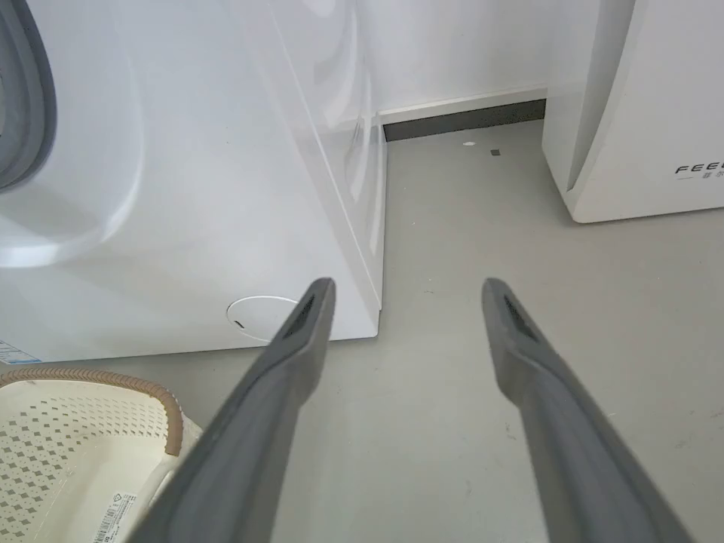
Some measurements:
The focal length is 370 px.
Input: Can you tell if the point at (x=133, y=240) is more than 900 mm away from the camera? Answer in JSON.
Output: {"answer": false}
Input: Would the point at (x=466, y=55) be farther from the viewpoint than the point at (x=686, y=159)? Answer in JSON.
Output: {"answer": true}
Input: What is the direct line distance between the point at (x=686, y=159) and the point at (x=553, y=311)? Answer in millimetres. Roughly is fine. Answer in JSON.
Output: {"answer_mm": 259}
Input: Where along the depth axis is the point at (x=475, y=44), counting from the camera? Answer in millimetres. Roughly is fine. Answer in JSON.
Output: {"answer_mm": 663}
Input: In the actual world, the point at (x=466, y=55) is how far from the point at (x=133, y=240)? Answer in millimetres. Roughly is fine. Answer in JSON.
Output: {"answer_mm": 644}
Input: Distance from camera: which is greater, the point at (x=342, y=521) or the point at (x=553, y=311)? Answer in JSON.
Output: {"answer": "point at (x=553, y=311)"}
Input: I want to know how far the point at (x=397, y=64) is from the camera. Answer in millimetres. Roughly is fine. Answer in JSON.
Output: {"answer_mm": 713}
